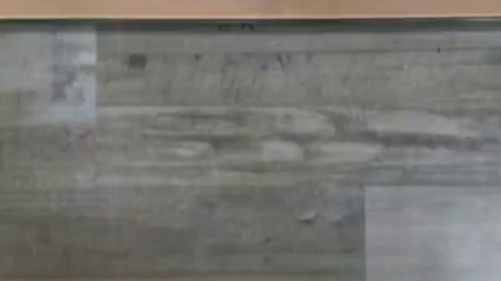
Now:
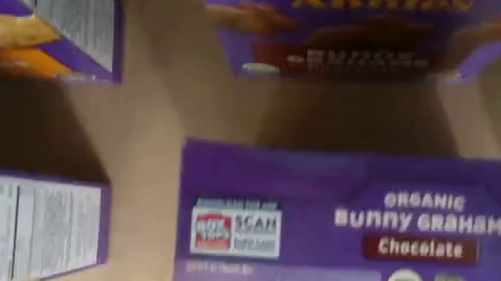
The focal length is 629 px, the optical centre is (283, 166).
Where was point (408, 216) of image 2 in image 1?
out of view
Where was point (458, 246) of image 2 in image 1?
out of view
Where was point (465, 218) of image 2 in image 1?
out of view
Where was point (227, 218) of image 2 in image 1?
out of view
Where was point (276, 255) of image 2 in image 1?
out of view
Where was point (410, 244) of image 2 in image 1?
out of view
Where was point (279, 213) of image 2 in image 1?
out of view
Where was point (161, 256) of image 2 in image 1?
out of view
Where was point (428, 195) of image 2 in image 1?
out of view
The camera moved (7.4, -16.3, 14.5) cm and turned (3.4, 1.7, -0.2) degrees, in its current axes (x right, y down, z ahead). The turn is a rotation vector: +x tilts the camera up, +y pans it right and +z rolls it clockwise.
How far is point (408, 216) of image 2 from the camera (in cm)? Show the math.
In image 1: out of view, so can't triangulate
Estimated depth ≈ 17.1 cm
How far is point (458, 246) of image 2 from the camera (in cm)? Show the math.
In image 1: out of view, so can't triangulate
Estimated depth ≈ 17.1 cm
